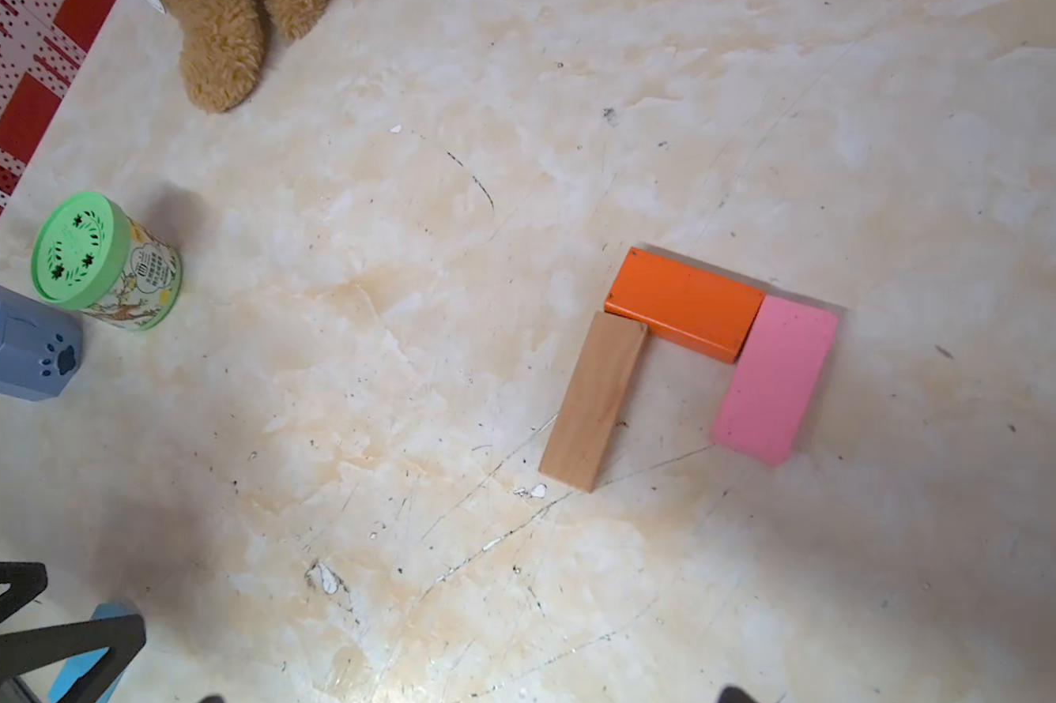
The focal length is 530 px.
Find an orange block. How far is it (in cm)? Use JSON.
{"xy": [695, 308], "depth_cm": 23.1}
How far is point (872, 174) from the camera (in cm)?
23.3
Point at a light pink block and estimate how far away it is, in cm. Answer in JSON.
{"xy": [790, 337], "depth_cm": 21.7}
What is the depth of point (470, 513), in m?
0.26
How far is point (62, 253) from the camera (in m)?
0.32
